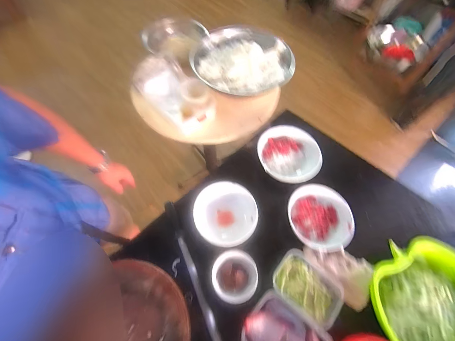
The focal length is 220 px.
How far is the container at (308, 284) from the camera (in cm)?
52.2
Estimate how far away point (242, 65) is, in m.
0.76
